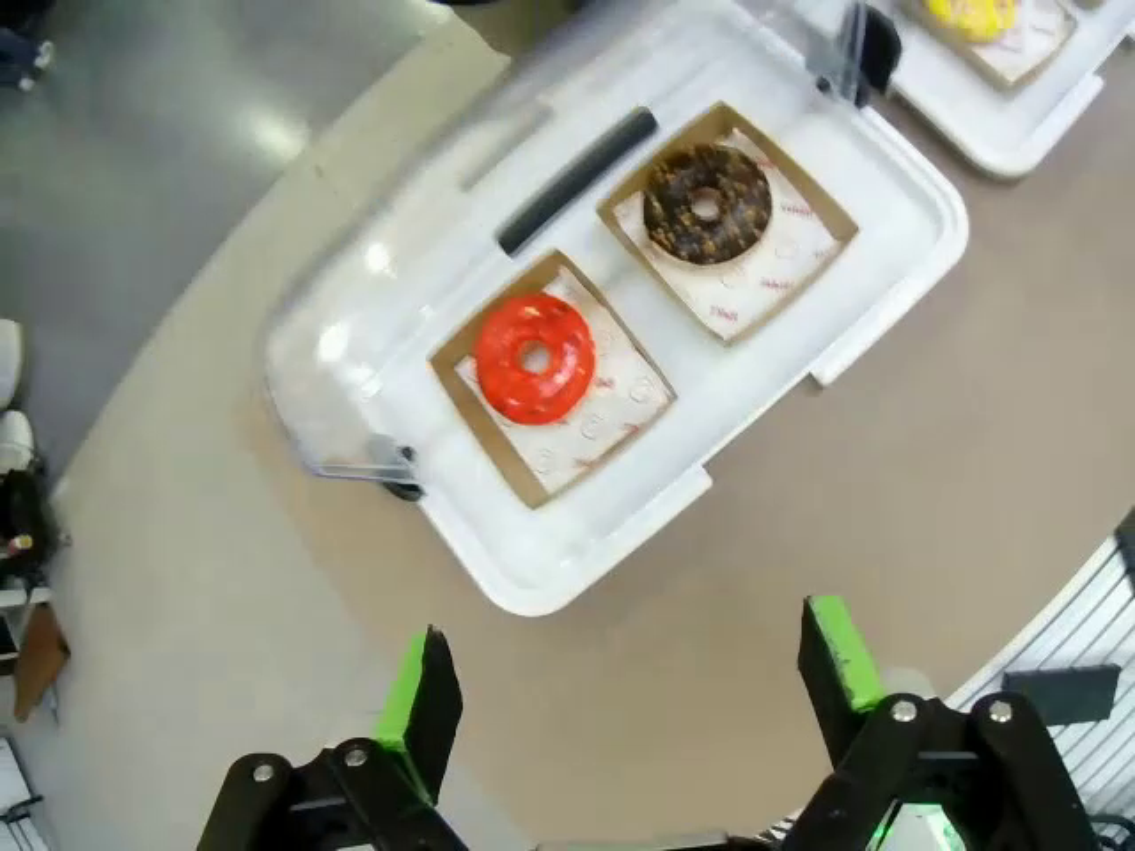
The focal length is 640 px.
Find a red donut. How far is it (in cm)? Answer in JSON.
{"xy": [529, 398], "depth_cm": 45.0}
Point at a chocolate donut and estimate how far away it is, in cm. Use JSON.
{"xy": [706, 199], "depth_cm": 42.7}
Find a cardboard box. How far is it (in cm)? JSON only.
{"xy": [722, 119], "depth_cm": 43.3}
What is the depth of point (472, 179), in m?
0.47
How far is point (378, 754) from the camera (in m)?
0.09
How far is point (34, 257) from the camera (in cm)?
204.3
